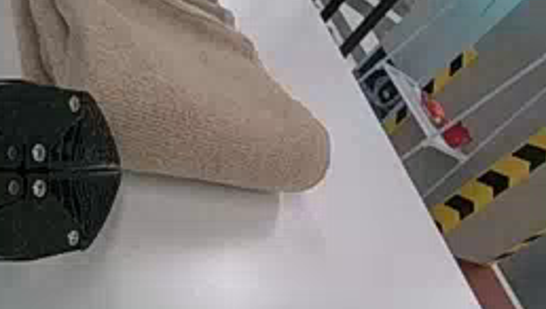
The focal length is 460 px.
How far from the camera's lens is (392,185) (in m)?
0.467

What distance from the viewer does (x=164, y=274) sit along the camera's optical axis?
234mm

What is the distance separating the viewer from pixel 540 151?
194.2 cm

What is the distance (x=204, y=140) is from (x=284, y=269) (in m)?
0.098

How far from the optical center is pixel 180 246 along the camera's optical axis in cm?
25.3

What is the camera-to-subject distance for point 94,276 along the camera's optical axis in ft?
0.690

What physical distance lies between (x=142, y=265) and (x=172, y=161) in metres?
0.059

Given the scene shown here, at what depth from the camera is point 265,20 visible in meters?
0.568

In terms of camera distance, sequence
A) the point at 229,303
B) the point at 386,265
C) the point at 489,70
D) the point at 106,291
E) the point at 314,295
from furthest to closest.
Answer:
the point at 489,70, the point at 386,265, the point at 314,295, the point at 229,303, the point at 106,291

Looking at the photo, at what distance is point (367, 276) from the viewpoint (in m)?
0.339

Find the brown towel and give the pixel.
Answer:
(189, 100)

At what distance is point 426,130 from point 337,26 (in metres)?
2.594

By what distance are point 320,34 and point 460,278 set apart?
38.2cm

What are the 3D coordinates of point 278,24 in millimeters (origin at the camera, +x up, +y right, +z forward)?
(163, 6, 580)

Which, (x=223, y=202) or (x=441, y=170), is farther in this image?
(x=441, y=170)

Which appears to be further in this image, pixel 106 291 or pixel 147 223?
pixel 147 223

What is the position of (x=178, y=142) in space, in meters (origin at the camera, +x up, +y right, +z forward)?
(0.006, -0.052, 0.252)

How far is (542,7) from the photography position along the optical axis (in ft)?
6.876
